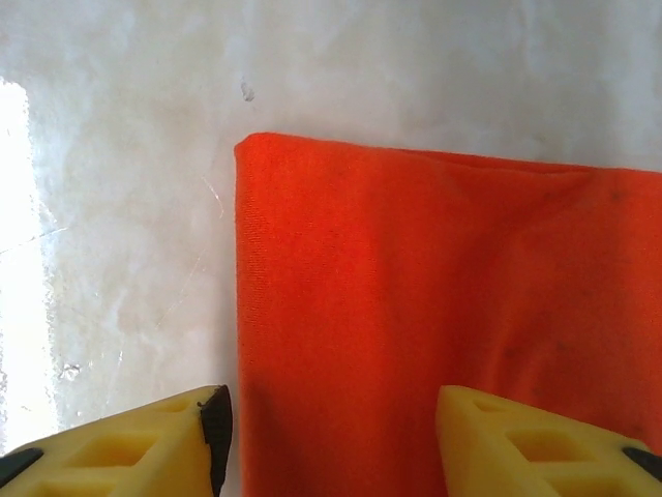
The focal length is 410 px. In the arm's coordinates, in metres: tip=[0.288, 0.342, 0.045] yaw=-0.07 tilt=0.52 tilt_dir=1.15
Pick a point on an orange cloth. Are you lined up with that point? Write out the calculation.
Orange cloth: at (400, 273)
Going straight down, the gripper lands at: (320, 385)
Error right in the image ≈ 0.024 m
Error up in the image ≈ 0.031 m
Image right, in the arm's axes = (cos(yaw), sin(yaw)) = (cos(-0.07), sin(-0.07)) = (0.998, -0.070)
Image up, in the arm's axes = (-sin(yaw), cos(yaw)) = (0.070, 0.998)
Move = error right · image right + error up · image up = 0.024 · (0.998, -0.070) + 0.031 · (0.070, 0.998) = (0.026, 0.029) m
New position = tip + move = (0.288, 0.342) + (0.026, 0.029) = (0.314, 0.371) m
Length of the move = √(0.026² + 0.029²) = 0.039 m
Lined up (within 0.02 m)? 0.039 ≥ 0.02, so no
